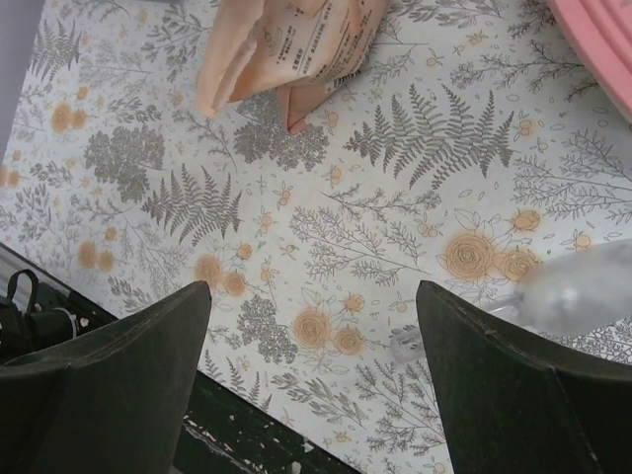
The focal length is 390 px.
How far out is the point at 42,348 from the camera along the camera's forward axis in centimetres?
48.7

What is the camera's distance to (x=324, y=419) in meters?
0.40

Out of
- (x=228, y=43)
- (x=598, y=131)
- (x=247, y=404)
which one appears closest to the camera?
(x=228, y=43)

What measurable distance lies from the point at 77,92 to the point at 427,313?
637 millimetres

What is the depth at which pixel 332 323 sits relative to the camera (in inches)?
15.61

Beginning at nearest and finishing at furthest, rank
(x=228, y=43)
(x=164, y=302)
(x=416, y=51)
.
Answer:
(x=164, y=302) < (x=228, y=43) < (x=416, y=51)

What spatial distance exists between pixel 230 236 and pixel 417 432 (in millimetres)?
282

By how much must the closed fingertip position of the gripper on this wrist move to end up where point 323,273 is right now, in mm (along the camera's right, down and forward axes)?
(9, 14, 253)

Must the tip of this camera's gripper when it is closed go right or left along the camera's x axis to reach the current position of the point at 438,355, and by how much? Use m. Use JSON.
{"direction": "right", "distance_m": 0.041}

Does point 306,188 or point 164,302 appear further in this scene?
point 306,188

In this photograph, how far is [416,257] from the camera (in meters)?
0.37

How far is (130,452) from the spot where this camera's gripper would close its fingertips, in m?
0.08

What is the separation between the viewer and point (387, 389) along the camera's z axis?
14.62 inches

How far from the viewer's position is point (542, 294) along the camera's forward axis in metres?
0.32

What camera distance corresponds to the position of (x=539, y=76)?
331 millimetres

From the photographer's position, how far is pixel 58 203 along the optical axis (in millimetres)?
576

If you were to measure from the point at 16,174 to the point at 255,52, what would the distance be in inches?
20.97

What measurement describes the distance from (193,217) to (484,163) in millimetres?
330

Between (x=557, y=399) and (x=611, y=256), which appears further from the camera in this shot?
(x=611, y=256)

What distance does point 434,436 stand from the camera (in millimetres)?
353

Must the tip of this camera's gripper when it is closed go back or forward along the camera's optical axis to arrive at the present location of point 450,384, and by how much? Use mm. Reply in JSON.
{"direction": "back", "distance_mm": 37}

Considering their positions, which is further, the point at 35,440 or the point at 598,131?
the point at 598,131

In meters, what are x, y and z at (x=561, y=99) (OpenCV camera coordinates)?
(0.207, -0.120, 0.324)

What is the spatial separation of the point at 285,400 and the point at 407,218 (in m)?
0.23

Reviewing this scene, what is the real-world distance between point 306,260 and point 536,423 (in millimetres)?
346

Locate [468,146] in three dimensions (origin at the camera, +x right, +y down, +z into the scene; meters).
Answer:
(0.139, -0.086, 0.352)

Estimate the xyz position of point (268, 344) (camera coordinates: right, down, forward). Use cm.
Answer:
(-5.3, 11.3, 42.5)
